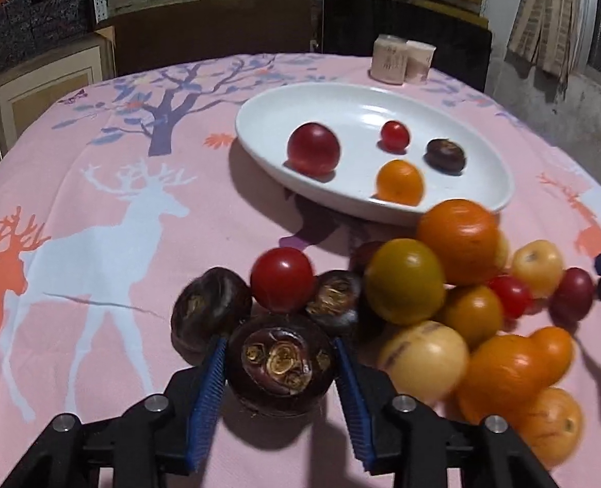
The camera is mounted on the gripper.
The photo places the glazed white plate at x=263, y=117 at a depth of 29.0 cm.
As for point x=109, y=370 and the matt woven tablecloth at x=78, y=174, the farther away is the matt woven tablecloth at x=78, y=174.
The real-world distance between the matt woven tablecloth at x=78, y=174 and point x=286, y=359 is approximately 26.4 cm.
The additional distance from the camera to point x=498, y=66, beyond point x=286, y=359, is 124.4 cm.
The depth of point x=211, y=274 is 14.7 cm.
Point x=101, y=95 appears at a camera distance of 42.3 cm.
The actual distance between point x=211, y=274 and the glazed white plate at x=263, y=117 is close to 20.0 cm.
